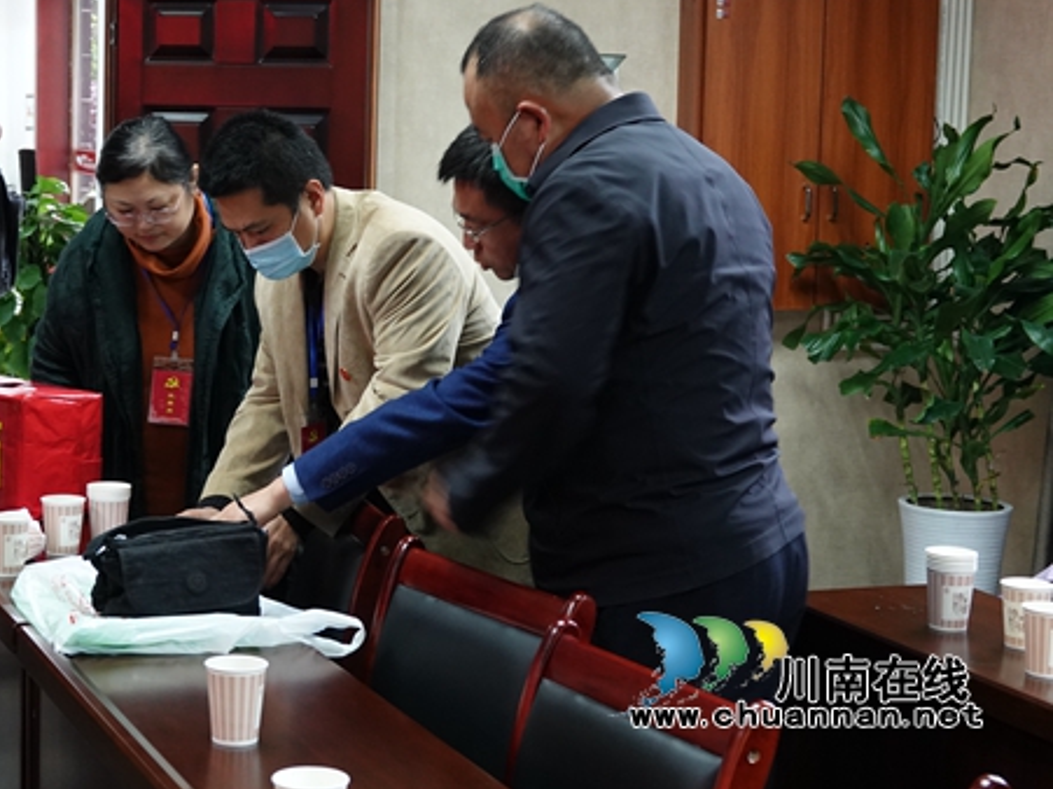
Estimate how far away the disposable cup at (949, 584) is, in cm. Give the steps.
Endpoints: (952, 545), (952, 633)
Real size: about 12.9 cm
Size in the image = 633 - 545 = 88 px
Focal length: about 2160 px
Distance from the camera = focal length * real size / size in the image = 2160 * 12.9 / 88 = 316.6 cm
